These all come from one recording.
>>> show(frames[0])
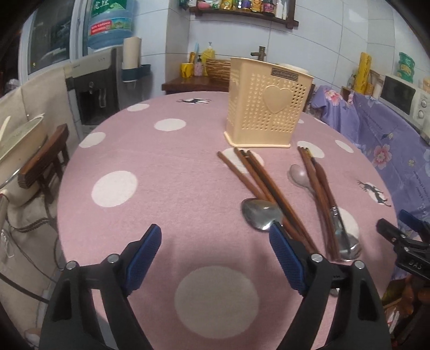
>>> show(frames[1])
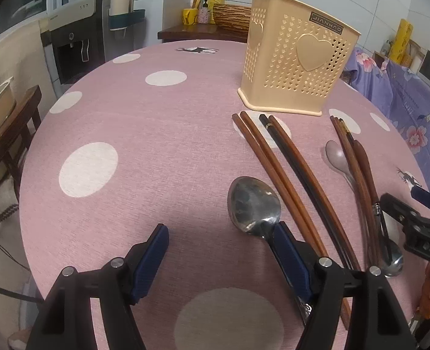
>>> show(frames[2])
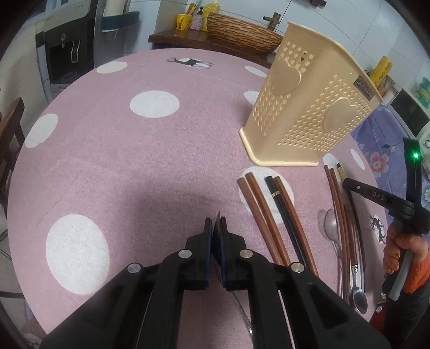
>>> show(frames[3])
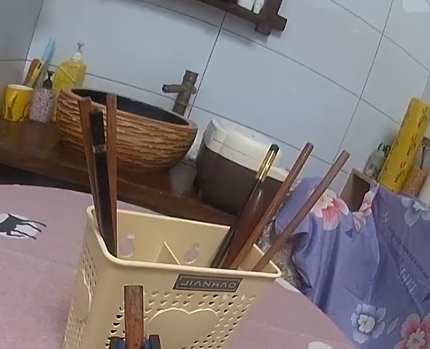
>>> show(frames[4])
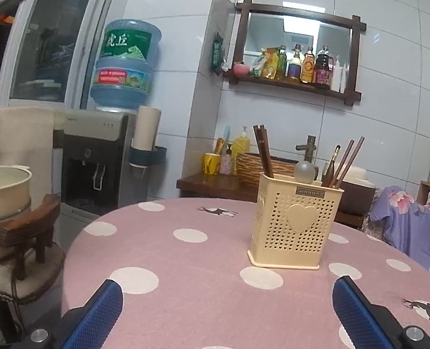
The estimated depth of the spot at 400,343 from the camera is 52 millimetres.
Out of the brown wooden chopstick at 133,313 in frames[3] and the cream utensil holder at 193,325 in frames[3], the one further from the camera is the cream utensil holder.
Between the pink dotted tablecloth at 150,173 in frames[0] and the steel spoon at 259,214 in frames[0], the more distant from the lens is the pink dotted tablecloth.
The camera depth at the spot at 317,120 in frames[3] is 1360 millimetres.
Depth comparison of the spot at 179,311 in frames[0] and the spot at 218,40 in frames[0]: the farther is the spot at 218,40 in frames[0].
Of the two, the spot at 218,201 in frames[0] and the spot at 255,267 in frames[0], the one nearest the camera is the spot at 255,267 in frames[0].
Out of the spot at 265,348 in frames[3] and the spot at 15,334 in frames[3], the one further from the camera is the spot at 265,348 in frames[3].
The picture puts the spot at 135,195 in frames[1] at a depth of 141 millimetres.
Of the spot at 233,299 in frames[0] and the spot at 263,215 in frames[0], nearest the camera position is the spot at 233,299 in frames[0].
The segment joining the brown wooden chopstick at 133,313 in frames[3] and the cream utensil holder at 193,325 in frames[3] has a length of 144 millimetres.
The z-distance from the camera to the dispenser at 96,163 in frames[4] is 967 millimetres.
